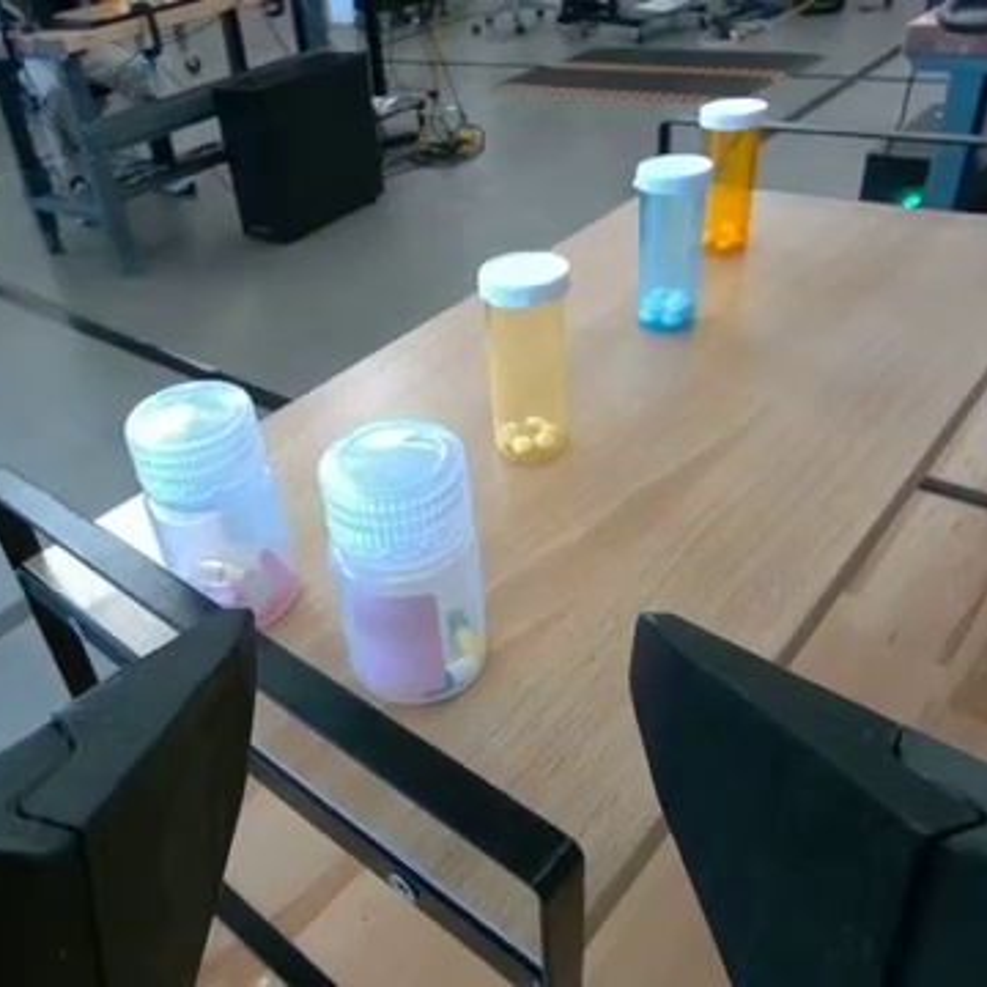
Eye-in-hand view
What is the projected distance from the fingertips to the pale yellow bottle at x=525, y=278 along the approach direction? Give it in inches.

The pale yellow bottle at x=525, y=278 is 6.7 in ahead.

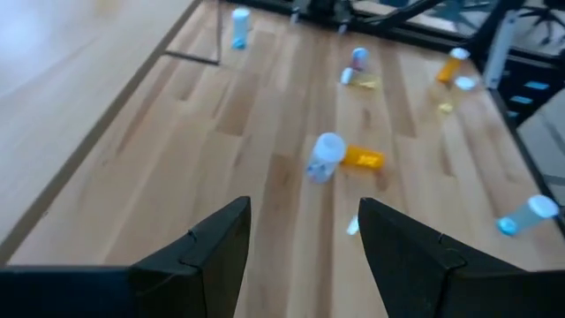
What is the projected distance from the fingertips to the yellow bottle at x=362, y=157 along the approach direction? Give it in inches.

The yellow bottle at x=362, y=157 is 10.7 in ahead.

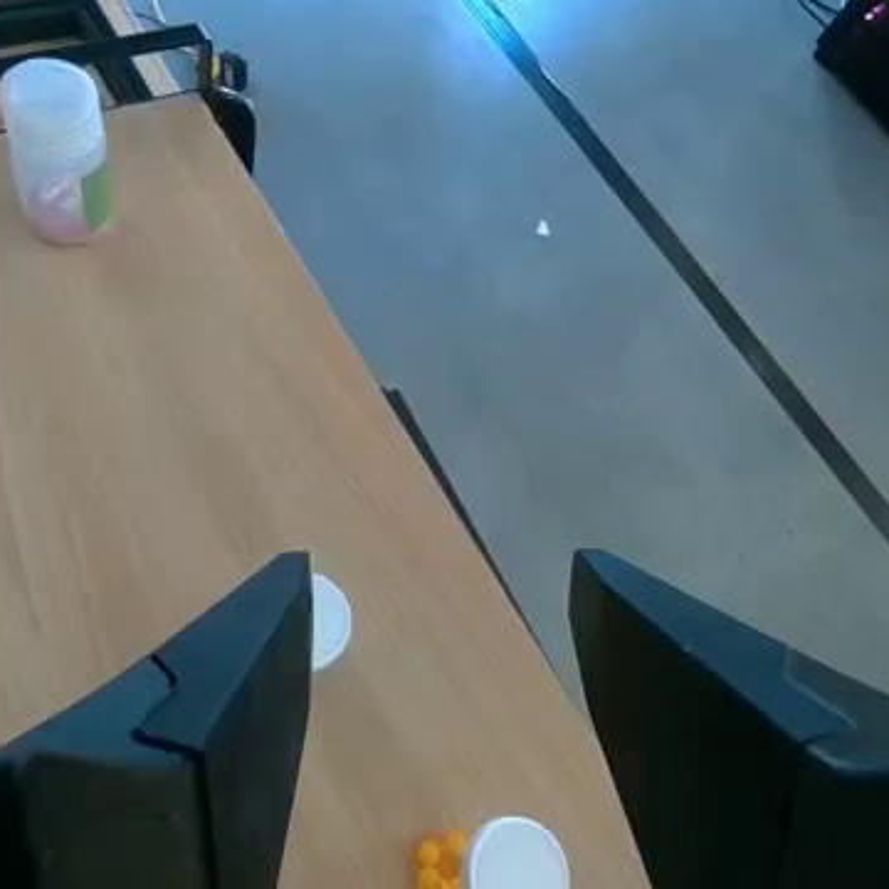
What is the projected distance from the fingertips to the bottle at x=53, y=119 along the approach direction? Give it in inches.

The bottle at x=53, y=119 is 7.9 in ahead.

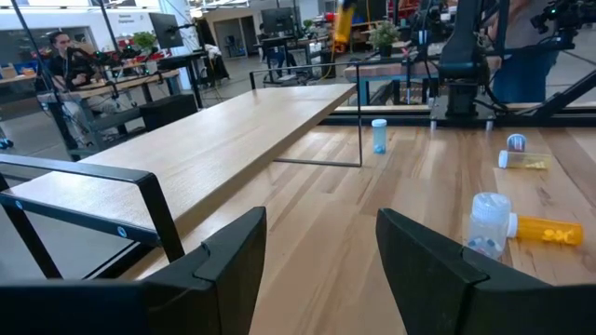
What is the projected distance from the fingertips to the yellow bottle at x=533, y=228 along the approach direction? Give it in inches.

The yellow bottle at x=533, y=228 is 7.1 in ahead.

